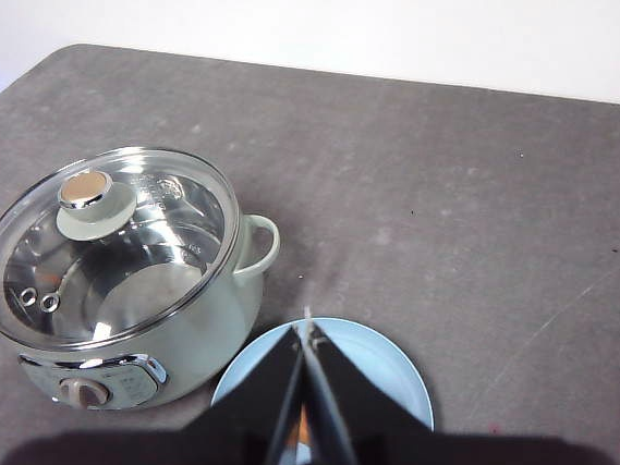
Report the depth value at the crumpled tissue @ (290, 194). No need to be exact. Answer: Not in this picture
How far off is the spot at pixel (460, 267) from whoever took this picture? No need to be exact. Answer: 555 mm
